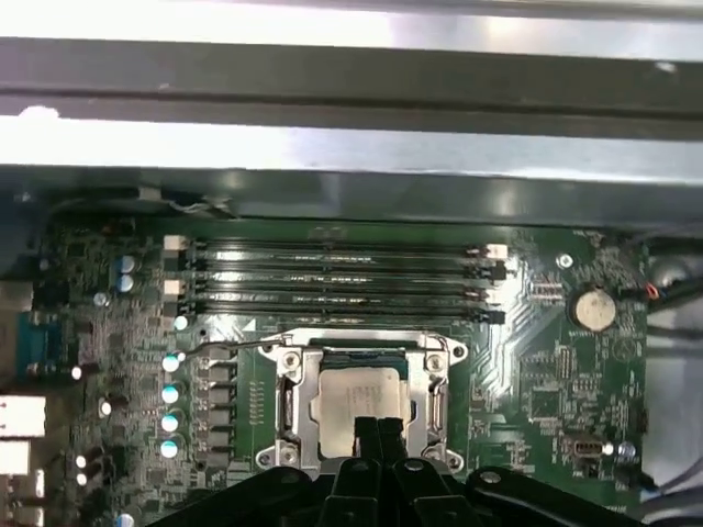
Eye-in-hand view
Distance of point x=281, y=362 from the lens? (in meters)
~0.210 meters

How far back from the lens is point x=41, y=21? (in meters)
~0.063 meters

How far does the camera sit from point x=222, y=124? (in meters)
~0.065 meters

